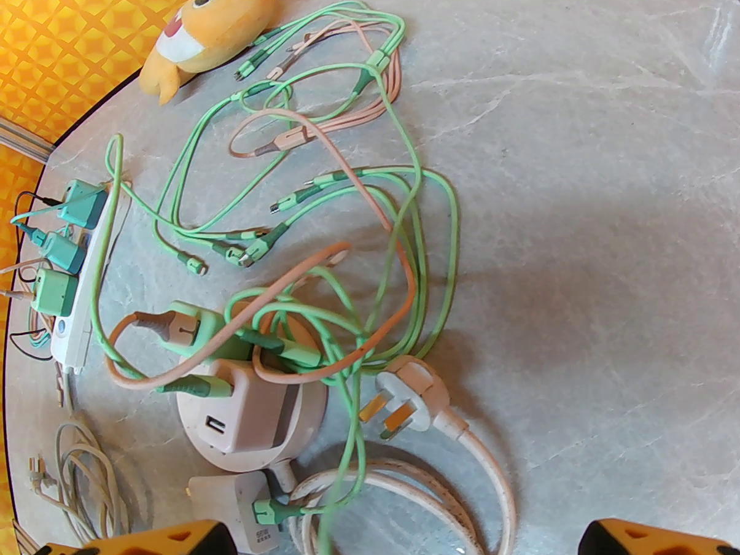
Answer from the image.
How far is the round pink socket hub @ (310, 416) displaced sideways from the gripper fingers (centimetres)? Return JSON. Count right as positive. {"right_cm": -4.8}
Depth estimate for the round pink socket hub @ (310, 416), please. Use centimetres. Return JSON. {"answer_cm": 22.0}
